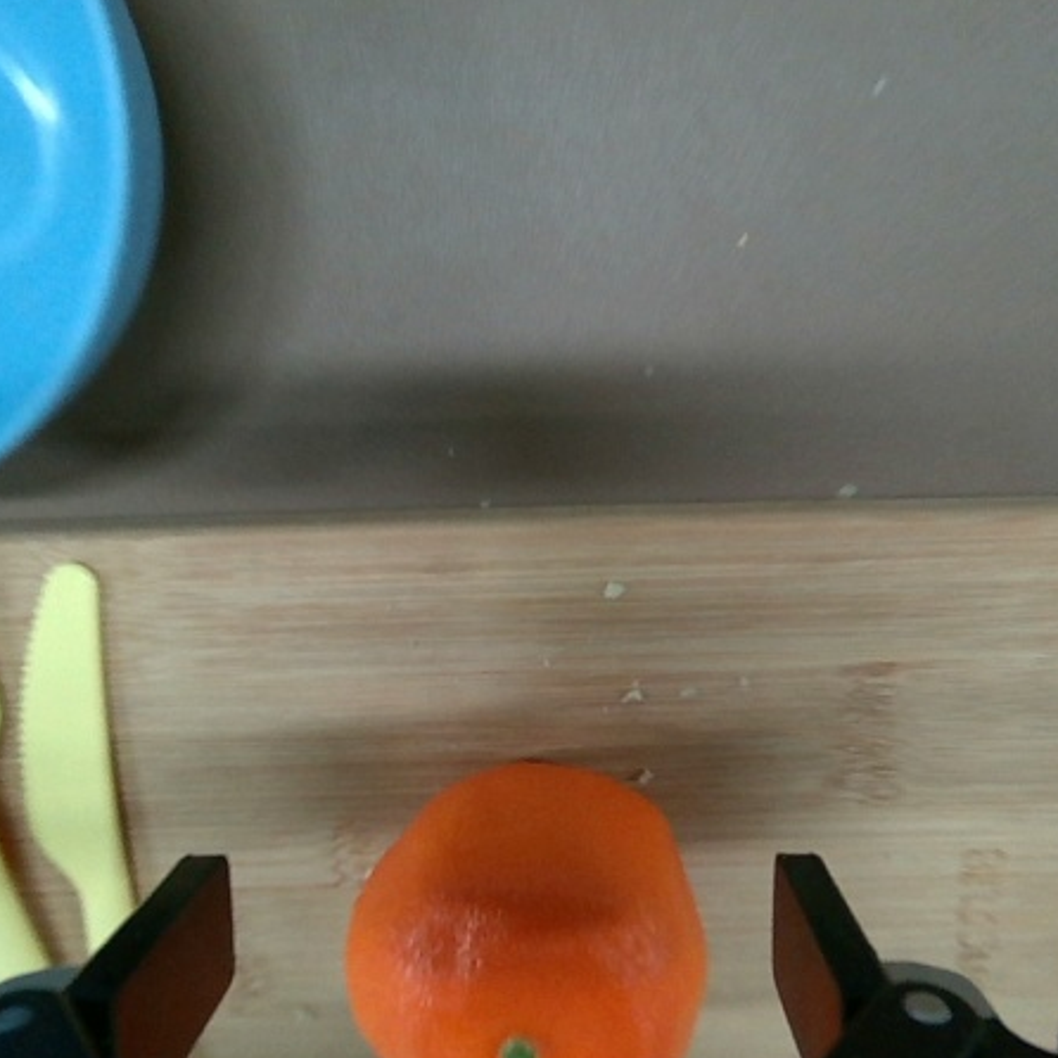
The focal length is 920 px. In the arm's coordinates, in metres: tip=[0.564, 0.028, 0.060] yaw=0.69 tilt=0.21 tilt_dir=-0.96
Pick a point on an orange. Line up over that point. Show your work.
Orange: pixel (525, 945)
Where the gripper would land: (513, 799)
Error right in the image ≈ 0.004 m
Error up in the image ≈ -0.011 m
Image right, in the arm's axes = (cos(yaw), sin(yaw)) = (cos(0.69), sin(0.69)) = (0.771, 0.637)
Image up, in the arm's axes = (-sin(yaw), cos(yaw)) = (-0.637, 0.771)
Move = error right × image right + error up × image up = 0.004 × (0.771, 0.637) + (-0.011) × (-0.637, 0.771) = (0.010, -0.006) m
Goal = tip + move = (0.564, 0.028) + (0.010, -0.006) = (0.574, 0.022) m
Length of the move = √(0.010² + (-0.006)²) = 0.012 m
Lined up already (within 0.02 m)? 0.012 < 0.02, so yes
